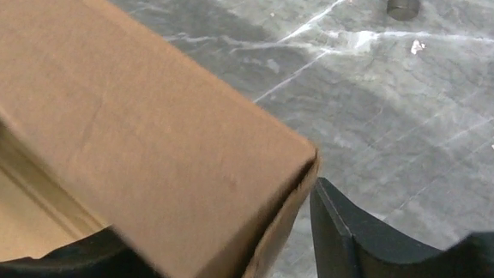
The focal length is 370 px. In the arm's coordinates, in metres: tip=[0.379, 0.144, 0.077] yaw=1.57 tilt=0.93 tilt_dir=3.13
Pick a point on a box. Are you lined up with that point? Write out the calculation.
Box: at (103, 136)
Going straight down, the gripper lands at: (258, 185)
Error right in the image ≈ -0.036 m
Error up in the image ≈ 0.015 m
Image right, in the arm's axes = (cos(yaw), sin(yaw)) = (cos(1.57), sin(1.57)) = (0.001, 1.000)
Image up, in the arm's axes = (-sin(yaw), cos(yaw)) = (-1.000, 0.001)
Move = error right × image right + error up × image up = -0.036 × (0.001, 1.000) + 0.015 × (-1.000, 0.001) = (-0.015, -0.036) m
New position = tip + move = (0.379, 0.144) + (-0.015, -0.036) = (0.364, 0.108) m
Length of the move = √((-0.015)² + (-0.036)²) = 0.039 m
Lined up (within 0.02 m)? 0.039 ≥ 0.02, so no
